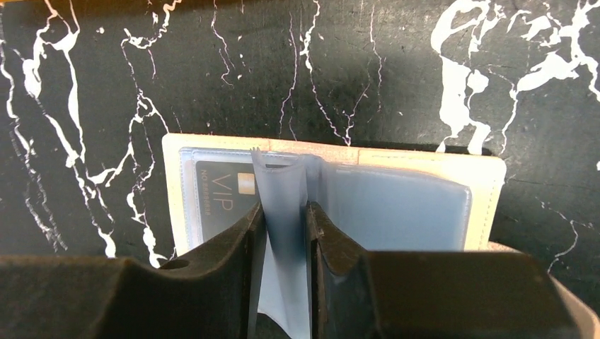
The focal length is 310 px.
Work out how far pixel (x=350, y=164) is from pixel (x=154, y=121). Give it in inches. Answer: 4.1 inches
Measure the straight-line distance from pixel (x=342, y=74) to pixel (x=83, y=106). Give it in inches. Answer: 5.6 inches
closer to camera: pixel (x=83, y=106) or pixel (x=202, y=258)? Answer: pixel (x=202, y=258)
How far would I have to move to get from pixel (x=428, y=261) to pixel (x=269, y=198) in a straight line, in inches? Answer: 4.3 inches
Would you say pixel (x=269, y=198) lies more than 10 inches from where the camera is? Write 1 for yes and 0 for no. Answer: 0
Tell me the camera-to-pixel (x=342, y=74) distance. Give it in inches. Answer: 5.2 inches
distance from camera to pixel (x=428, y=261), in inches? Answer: 1.3 inches
